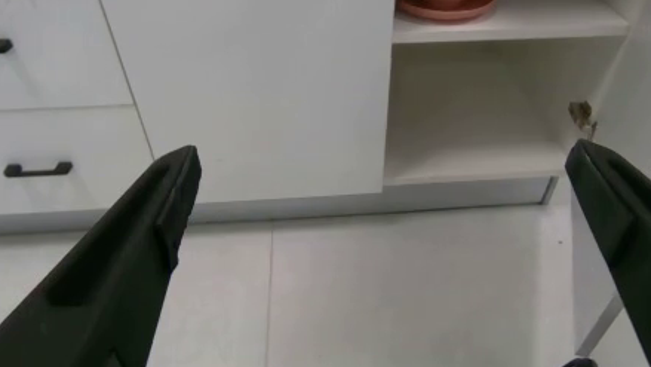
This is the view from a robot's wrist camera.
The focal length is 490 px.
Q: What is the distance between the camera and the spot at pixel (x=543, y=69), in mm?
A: around 911 millimetres
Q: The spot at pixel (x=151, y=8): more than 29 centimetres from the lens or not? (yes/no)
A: yes
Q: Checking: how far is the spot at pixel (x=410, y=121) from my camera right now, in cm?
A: around 91.8 centimetres
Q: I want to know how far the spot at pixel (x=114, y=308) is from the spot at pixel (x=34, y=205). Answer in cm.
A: around 88.7 centimetres
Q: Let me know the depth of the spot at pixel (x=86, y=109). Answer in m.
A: around 0.730 metres
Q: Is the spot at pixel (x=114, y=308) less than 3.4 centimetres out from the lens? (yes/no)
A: no
